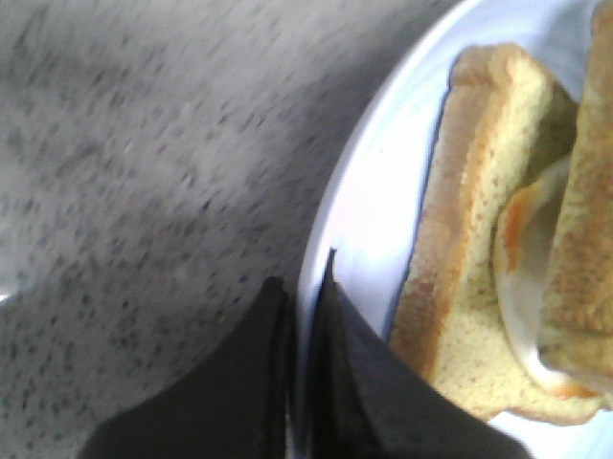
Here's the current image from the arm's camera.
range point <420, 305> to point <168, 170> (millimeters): 90
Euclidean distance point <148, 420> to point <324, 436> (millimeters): 37
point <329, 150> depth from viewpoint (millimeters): 171
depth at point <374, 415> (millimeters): 64
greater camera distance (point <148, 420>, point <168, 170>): point <168, 170>
